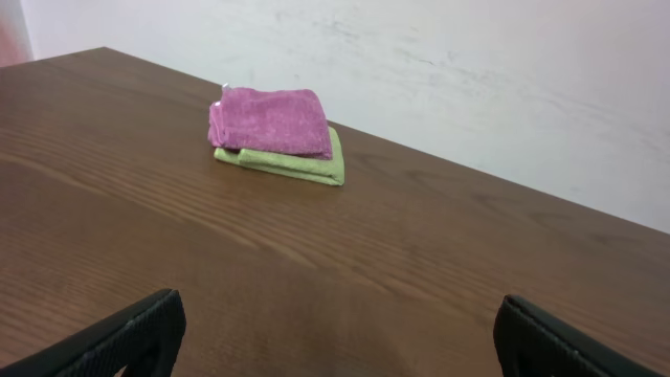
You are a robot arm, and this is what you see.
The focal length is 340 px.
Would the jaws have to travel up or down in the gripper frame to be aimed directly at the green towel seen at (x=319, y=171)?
down
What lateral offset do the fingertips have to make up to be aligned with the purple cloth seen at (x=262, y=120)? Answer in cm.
9.7cm to the left
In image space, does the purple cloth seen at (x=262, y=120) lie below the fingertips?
no
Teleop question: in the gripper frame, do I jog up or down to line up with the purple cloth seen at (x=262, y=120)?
down
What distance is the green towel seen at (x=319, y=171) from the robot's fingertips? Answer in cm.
~35.1cm
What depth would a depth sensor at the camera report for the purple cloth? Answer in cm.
~44.0cm
